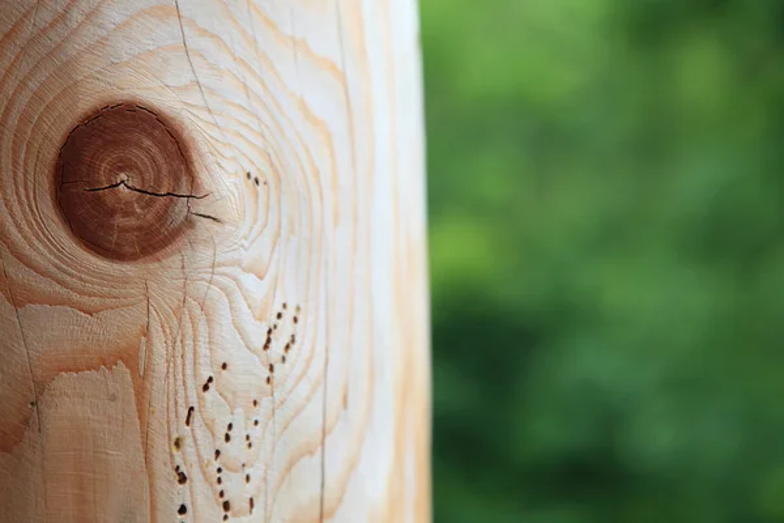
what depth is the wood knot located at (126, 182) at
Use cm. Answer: 39.9 cm
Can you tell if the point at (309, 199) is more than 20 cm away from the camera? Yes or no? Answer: Yes
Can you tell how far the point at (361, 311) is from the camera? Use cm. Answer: 44.8 cm
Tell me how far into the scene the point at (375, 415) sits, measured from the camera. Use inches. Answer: 18.0 in
